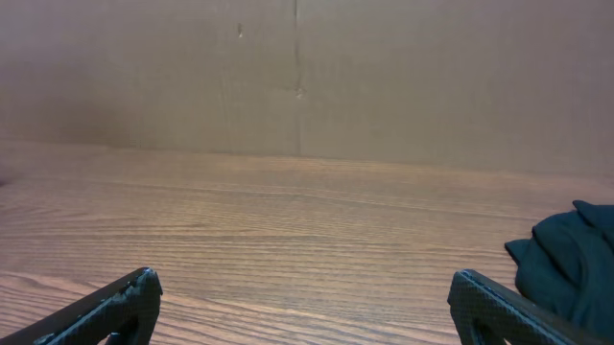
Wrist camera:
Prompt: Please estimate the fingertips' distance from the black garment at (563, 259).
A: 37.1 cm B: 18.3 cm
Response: A

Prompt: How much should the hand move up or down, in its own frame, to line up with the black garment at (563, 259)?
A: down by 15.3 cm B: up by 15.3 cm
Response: A

